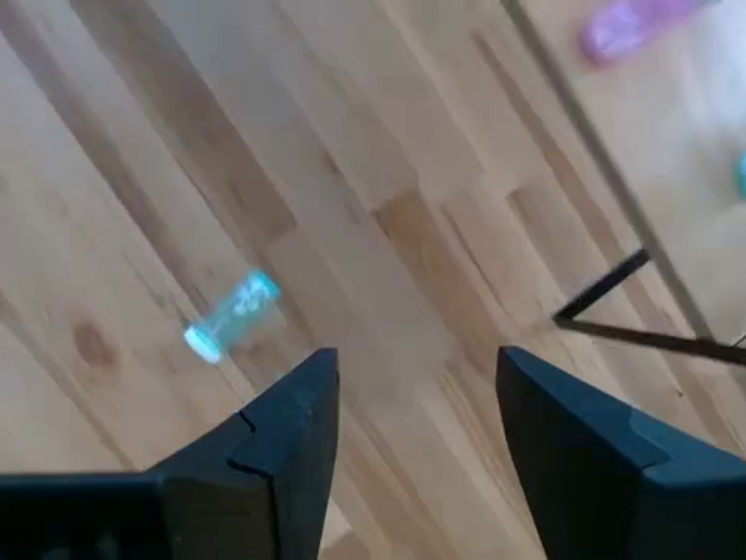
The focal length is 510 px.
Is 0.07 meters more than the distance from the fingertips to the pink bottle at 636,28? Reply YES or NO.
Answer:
NO.
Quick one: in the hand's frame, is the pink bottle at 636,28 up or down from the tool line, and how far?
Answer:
0.081 meters up.
